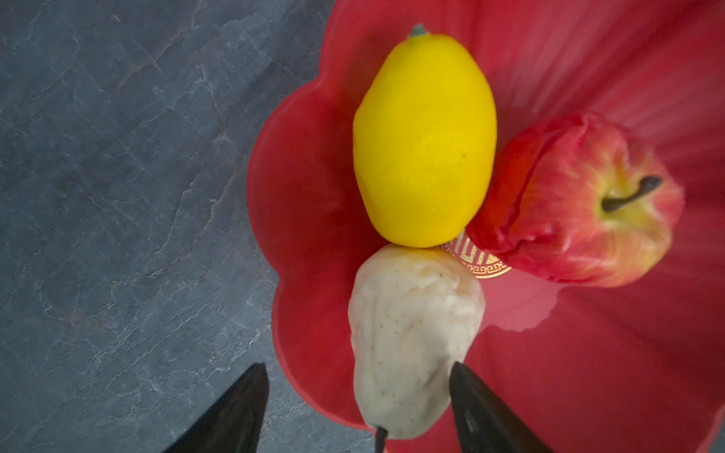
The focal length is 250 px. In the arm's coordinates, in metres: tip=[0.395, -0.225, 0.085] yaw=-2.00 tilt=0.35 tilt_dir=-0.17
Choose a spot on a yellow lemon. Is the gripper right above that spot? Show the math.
Yellow lemon: at (424, 137)
Where the gripper would land: (359, 370)
Gap right in the image: about 0.023 m
Gap up in the image: about 0.081 m
Image right, in the arm's axes = (cos(yaw), sin(yaw)) = (cos(-2.00), sin(-2.00)) = (-0.416, -0.909)
Image up, in the arm's axes = (-sin(yaw), cos(yaw)) = (0.909, -0.416)
Move = gap right * image right + gap up * image up = 0.023 * (-0.416, -0.909) + 0.081 * (0.909, -0.416) = (0.064, -0.055) m
Goal = tip + move = (0.395, -0.225) + (0.064, -0.055) = (0.459, -0.280) m
Distance to move = sqrt(0.064^2 + (-0.055)^2) = 0.084 m
Lined up (within 0.02 m)? 0.084 >= 0.02, so no
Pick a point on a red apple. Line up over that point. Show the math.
Red apple: at (580, 204)
Where the gripper would land: (359, 370)
Gap right in the image: about 0.077 m
Gap up in the image: about 0.060 m
Image right, in the arm's axes = (cos(yaw), sin(yaw)) = (cos(-2.00), sin(-2.00)) = (-0.416, -0.909)
Image up, in the arm's axes = (-sin(yaw), cos(yaw)) = (0.909, -0.416)
Move = gap right * image right + gap up * image up = 0.077 * (-0.416, -0.909) + 0.060 * (0.909, -0.416) = (0.023, -0.095) m
Goal = tip + move = (0.395, -0.225) + (0.023, -0.095) = (0.418, -0.320) m
Distance to move = sqrt(0.023^2 + (-0.095)^2) = 0.098 m
Lined up to begin with (within 0.02 m)? 0.098 >= 0.02, so no
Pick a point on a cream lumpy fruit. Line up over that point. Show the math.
Cream lumpy fruit: at (408, 333)
Where the gripper would land: (359, 370)
Gap right in the image: about 0.019 m
Gap up in the image: about 0.013 m
Image right, in the arm's axes = (cos(yaw), sin(yaw)) = (cos(-2.00), sin(-2.00)) = (-0.416, -0.909)
Image up, in the arm's axes = (-sin(yaw), cos(yaw)) = (0.909, -0.416)
Move = gap right * image right + gap up * image up = 0.019 * (-0.416, -0.909) + 0.013 * (0.909, -0.416) = (0.004, -0.023) m
Goal = tip + move = (0.395, -0.225) + (0.004, -0.023) = (0.399, -0.248) m
Distance to move = sqrt(0.004^2 + (-0.023)^2) = 0.023 m
Lined up to begin with (within 0.02 m)? 0.023 >= 0.02, so no
